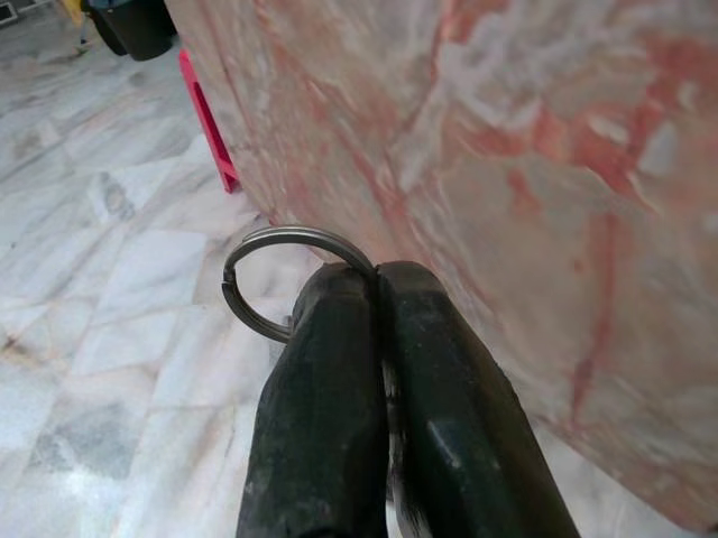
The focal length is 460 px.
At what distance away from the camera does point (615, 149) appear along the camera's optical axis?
0.899 feet

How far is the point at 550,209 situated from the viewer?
0.340 m

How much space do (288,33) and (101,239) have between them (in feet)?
3.765

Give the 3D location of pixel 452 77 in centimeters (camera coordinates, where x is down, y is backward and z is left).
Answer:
(-14.1, -33.8, -7.2)

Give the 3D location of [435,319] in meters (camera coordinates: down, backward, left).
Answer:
(0.009, -0.069, -0.012)

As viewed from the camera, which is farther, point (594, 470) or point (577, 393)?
point (594, 470)

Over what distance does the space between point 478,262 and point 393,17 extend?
236mm

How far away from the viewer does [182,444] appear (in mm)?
881

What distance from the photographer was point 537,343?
45.5 centimetres

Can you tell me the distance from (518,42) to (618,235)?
0.481ft

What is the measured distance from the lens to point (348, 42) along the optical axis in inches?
15.99

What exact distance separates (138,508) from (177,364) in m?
0.288

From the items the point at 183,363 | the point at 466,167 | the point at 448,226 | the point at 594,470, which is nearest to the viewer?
the point at 466,167

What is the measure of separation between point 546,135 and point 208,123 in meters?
1.086

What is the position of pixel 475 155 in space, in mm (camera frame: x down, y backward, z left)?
(-90, -368, -96)

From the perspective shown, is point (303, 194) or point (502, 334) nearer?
point (502, 334)

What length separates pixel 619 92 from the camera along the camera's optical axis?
0.252 meters

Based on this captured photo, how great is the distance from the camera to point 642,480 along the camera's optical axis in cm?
46.0

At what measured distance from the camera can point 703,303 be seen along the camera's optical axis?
0.290 m

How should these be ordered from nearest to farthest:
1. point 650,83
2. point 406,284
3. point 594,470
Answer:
point 406,284 → point 650,83 → point 594,470

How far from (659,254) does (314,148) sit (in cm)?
40.7

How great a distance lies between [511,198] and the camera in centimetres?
36.6

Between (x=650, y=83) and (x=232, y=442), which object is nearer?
(x=650, y=83)
